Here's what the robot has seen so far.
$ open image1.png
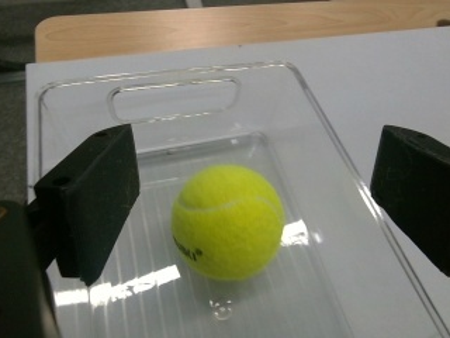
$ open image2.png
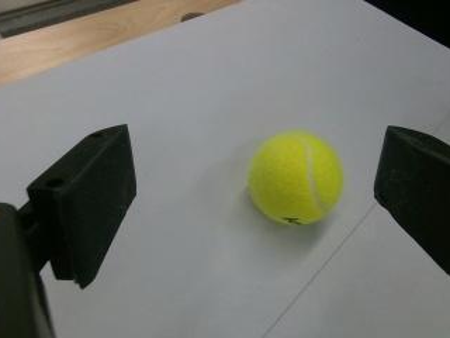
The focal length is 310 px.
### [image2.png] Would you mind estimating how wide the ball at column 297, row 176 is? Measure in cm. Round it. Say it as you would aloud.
Six centimetres.

